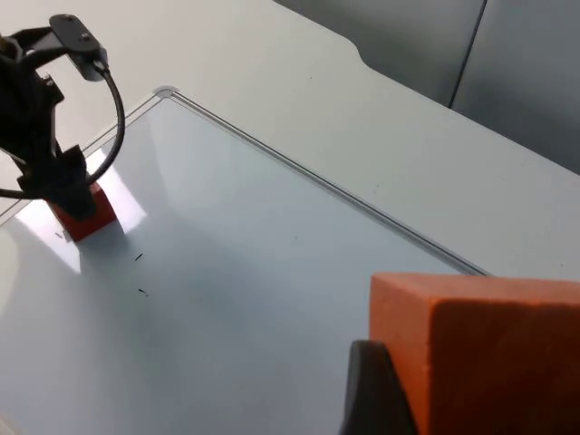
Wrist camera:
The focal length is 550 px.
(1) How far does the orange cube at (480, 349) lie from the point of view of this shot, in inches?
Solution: 3.5 in
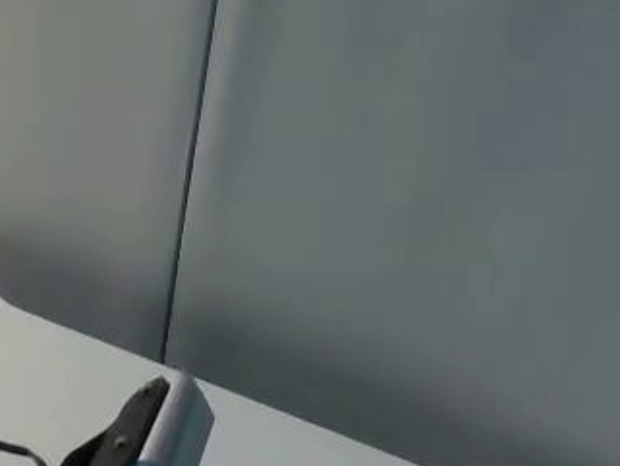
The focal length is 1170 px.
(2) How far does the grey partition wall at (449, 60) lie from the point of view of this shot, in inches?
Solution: 28.7 in
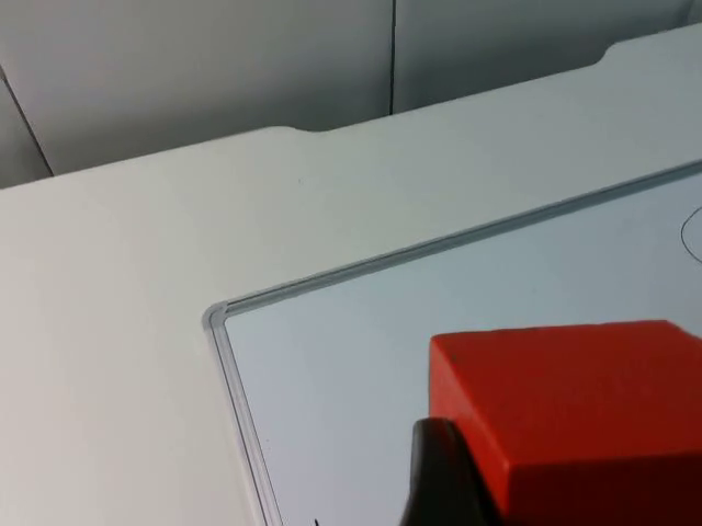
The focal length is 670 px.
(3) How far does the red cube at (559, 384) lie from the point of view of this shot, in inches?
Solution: 4.3 in
